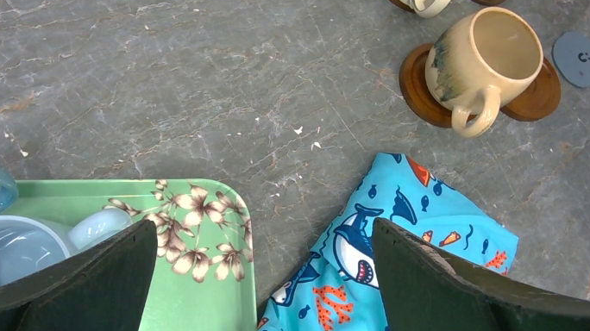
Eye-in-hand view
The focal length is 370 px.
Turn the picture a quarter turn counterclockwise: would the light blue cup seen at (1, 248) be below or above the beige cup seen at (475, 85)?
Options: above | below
below
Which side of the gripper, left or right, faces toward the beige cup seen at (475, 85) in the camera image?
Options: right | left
right
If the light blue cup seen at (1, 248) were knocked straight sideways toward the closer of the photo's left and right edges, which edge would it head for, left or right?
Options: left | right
left
